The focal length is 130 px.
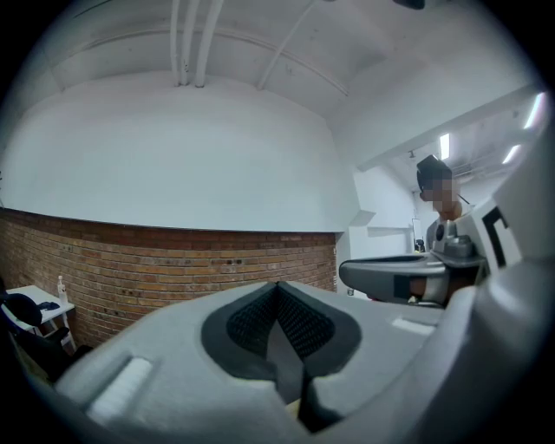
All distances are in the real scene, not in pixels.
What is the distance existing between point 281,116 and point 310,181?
80.4cm

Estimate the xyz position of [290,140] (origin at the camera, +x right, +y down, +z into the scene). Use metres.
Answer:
(0.130, -0.791, 1.196)

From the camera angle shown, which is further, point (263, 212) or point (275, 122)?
point (275, 122)

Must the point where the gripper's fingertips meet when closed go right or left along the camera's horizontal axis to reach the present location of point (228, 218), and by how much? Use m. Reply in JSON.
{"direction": "left", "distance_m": 0.332}

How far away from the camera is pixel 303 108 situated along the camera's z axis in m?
1.43

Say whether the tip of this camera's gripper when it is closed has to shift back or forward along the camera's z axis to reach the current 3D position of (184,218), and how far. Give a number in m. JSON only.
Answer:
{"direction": "forward", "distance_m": 0.589}

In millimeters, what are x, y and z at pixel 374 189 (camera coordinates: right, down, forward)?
(1669, -522, 1945)

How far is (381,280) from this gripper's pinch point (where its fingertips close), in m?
0.08

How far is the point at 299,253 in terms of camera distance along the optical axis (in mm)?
1176

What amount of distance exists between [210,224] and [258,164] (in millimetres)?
585

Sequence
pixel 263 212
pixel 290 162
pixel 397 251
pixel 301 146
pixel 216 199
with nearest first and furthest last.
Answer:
1. pixel 216 199
2. pixel 263 212
3. pixel 290 162
4. pixel 301 146
5. pixel 397 251

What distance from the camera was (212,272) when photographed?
829 mm

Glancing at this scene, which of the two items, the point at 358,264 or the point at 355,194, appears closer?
the point at 358,264

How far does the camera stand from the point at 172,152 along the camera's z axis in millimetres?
695

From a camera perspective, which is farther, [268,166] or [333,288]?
[333,288]

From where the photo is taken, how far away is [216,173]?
0.83 meters

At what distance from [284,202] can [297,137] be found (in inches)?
30.52

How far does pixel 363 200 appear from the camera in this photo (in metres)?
1.23

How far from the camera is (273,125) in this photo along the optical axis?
3.709 ft

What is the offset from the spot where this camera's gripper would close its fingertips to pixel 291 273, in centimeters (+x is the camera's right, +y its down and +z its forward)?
(11.5, 42.8, 99.8)

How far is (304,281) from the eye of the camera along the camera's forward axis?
1.16 metres

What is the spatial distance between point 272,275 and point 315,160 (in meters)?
1.21

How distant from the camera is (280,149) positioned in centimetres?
111.4

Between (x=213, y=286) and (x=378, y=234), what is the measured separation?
251.3cm

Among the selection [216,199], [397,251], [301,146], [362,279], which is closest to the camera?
[362,279]

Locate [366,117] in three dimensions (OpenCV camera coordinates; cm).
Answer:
(102.0, -118.1, 110.8)

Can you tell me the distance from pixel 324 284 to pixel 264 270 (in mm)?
709
